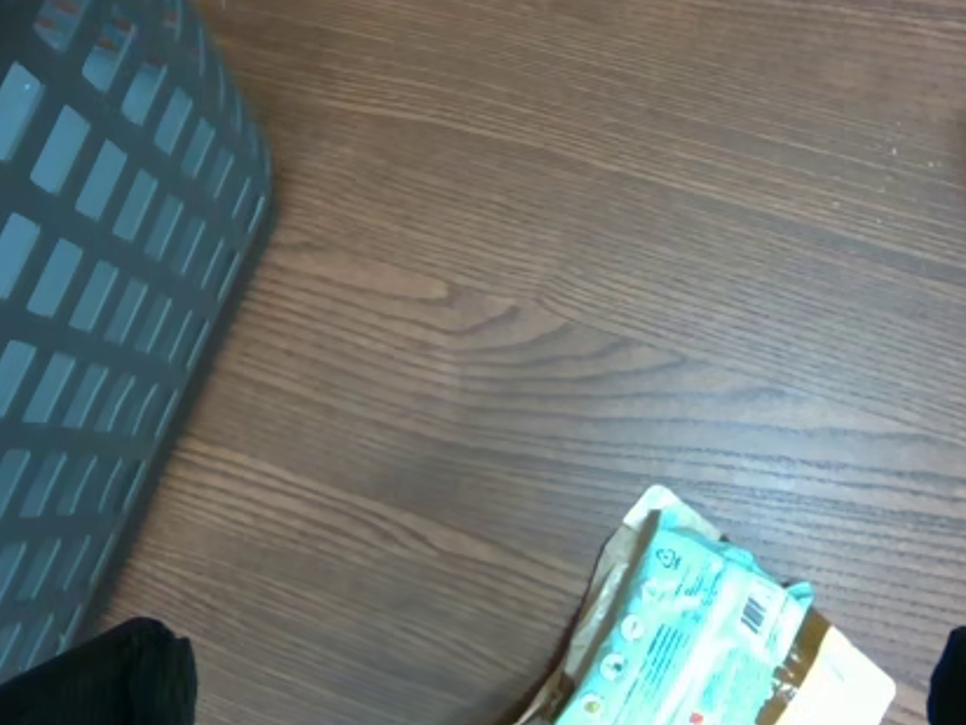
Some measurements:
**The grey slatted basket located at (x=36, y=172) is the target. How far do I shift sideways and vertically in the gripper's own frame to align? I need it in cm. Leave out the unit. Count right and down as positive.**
[-15.4, -3.3]

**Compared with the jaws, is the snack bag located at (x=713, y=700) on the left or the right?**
right

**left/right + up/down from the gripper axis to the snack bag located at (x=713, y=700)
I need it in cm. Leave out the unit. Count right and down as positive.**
[7.3, 19.5]

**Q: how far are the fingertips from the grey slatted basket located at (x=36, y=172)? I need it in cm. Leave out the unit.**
22.6

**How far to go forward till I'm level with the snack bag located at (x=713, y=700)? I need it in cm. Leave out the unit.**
17.1

